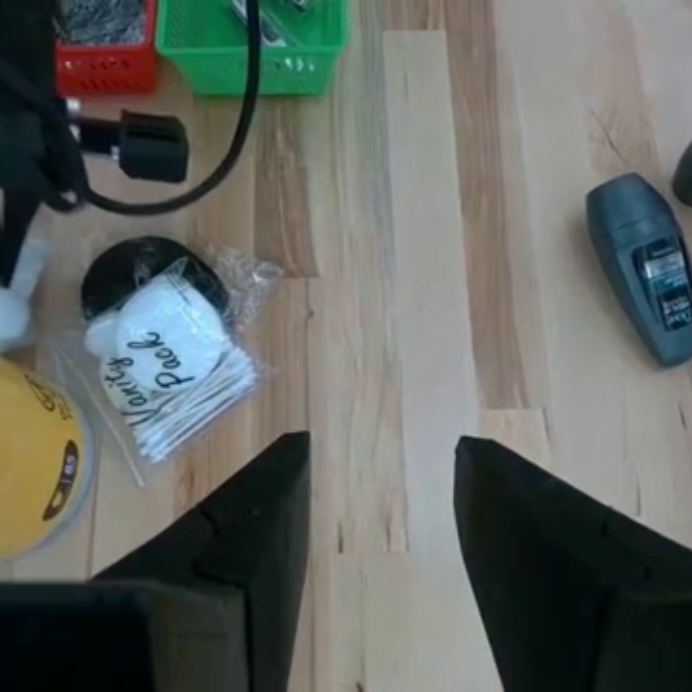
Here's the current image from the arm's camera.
In the left-right direction, the black disc at 135,262 is displaced from the claw by 12.5 centimetres to the left.
The camera sees the black disc at 135,262 at a depth of 37.7 centimetres.
